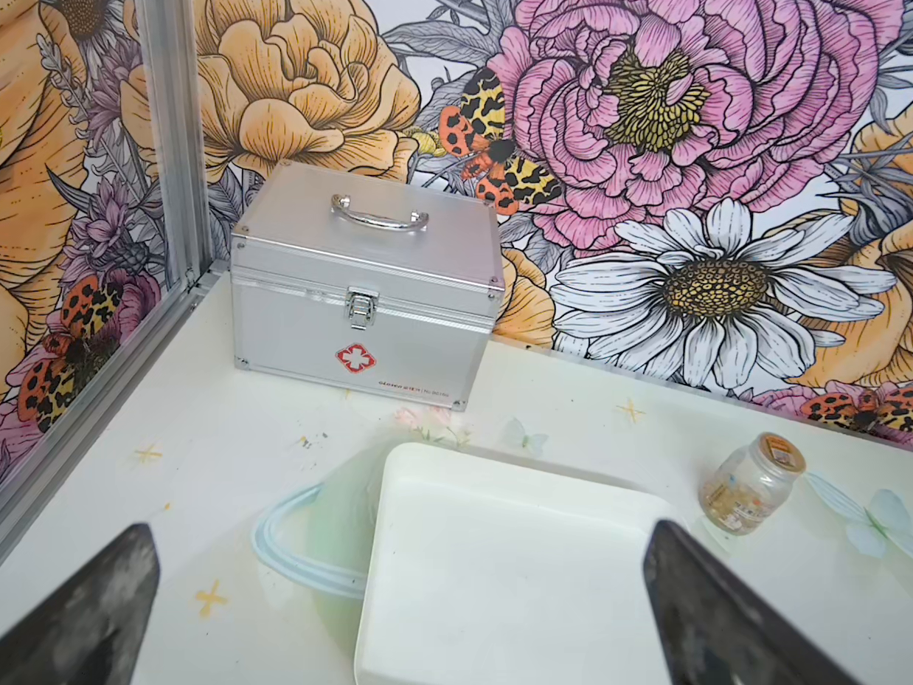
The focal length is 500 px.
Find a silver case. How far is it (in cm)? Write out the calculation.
Location: (312, 260)
Edges: (232, 257), (500, 310)
Size in the image = sqrt((500 - 232)^2 + (310 - 257)^2) = 273 px
Physical size ≈ 24.9 cm
Depth = focal length * physical size / size in the image = 500 * 24.9 / 273 = 45.6 cm
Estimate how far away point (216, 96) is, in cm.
56.4
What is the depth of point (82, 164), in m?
0.459
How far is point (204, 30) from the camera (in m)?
0.527
